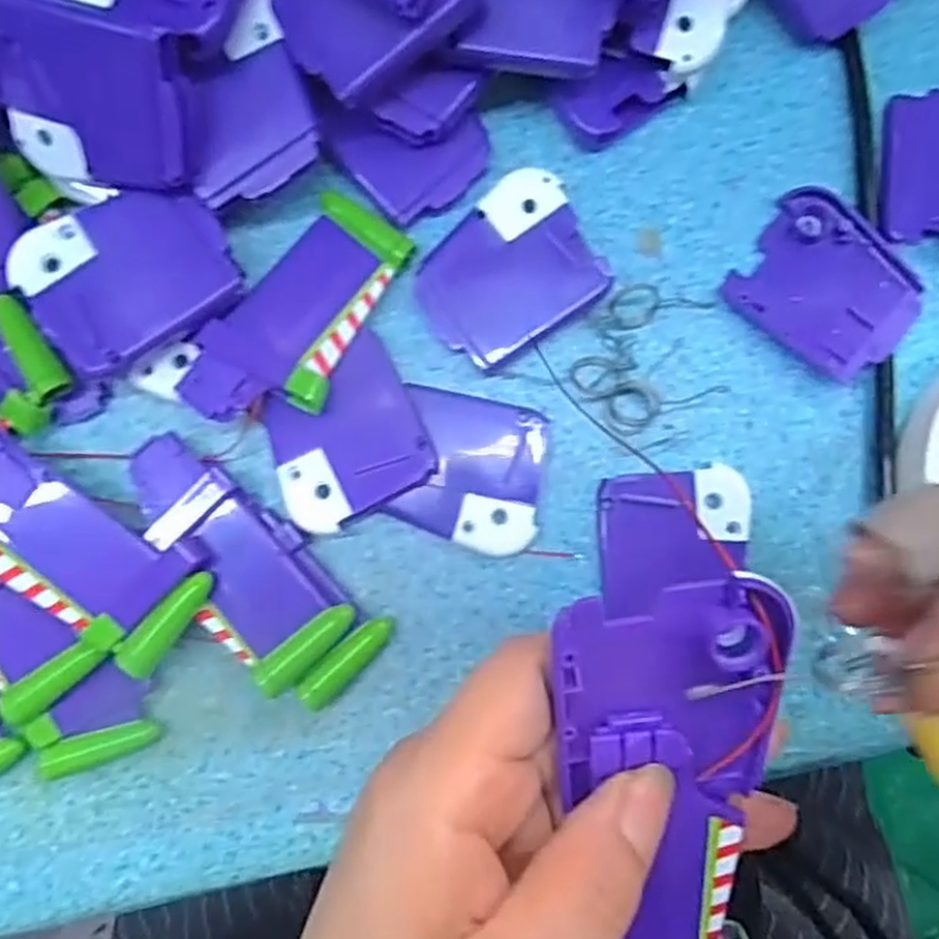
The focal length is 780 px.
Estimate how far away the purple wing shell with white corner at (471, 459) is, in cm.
27.2
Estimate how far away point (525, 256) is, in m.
0.263
